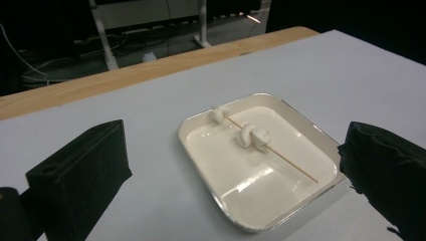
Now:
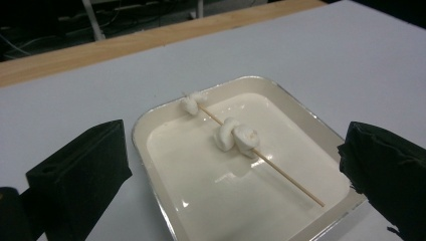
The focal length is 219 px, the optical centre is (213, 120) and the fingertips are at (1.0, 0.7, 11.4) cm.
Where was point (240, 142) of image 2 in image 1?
[257, 139]
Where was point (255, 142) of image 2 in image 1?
[268, 139]
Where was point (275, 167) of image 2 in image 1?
[283, 157]
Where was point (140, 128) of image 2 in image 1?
[182, 131]
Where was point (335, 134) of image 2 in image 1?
[328, 136]
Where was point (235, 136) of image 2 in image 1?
[253, 135]
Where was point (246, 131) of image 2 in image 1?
[261, 131]
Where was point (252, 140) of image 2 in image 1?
[266, 137]
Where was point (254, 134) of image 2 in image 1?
[267, 133]
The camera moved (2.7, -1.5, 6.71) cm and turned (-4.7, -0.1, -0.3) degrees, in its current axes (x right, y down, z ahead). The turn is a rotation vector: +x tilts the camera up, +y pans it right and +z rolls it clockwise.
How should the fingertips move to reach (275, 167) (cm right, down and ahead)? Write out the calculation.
Match in image 1: (283, 157)
Lens distortion: small
With the camera's turn undone = (283, 157) rotated by (4.7, 0.1, 0.3) degrees = (283, 139)
Parallax in y = 139 − 167 = -28 px
Pixels from centre = 139 − 120 = 19 px
Depth = (focal length × move down − pixels from centre × move ahead) ÷ parallax = (219 × (-1.5) − 19 × 6.71) ÷ (-28) = (-328.5 − 127.49) ÷ (-28) = -455.99 ÷ (-28) = 16.3 cm
Right of the camera = (x − centre x) × depth ÷ focal length = (275 − 213) × 16.3 ÷ 219 = 4.6 cm
Down from the camera = (y − centre y) × depth ÷ focal length = (167 − 120) × 16.3 ÷ 219 = 3.5 cm
From the fingertips = (right, down, depth) − fingertips = (4.6, 3.5, 16.3) − (1.0, 0.7, 11.4) = (3.6, 2.8, 4.9) cm
Between the fingers? no
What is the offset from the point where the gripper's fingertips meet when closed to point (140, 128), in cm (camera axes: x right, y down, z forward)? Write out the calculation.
Match in image 1: (182, 131)
Lens distortion: small
With the camera's turn undone = (182, 131) rotated by (4.7, 0.1, 0.3) degrees = (182, 113)
Parallax in x = 182 − 140 = 42 px
Pixels from centre = 182 − 213 = -31 px
Depth = (focal length × move right − pixels from centre × move ahead) ÷ parallax = (219 × 2.7 − (-31) × 6.71) ÷ 42 = (591.3 − (-208.01)) ÷ 42 = 799.31 ÷ 42 = 19.0 cm
Right of the camera = (x − centre x) × depth ÷ focal length = (140 − 213) × 19.0 ÷ 219 = -6.3 cm
Down from the camera = (y − centre y) × depth ÷ focal length = (128 − 120) × 19.0 ÷ 219 = 0.7 cm
From the fingertips = (right, down, depth) − fingertips = (-6.3, 0.7, 19.0) − (1.0, 0.7, 11.4) = (-7.3, 0.0, 7.6) cm
Between the fingers? no
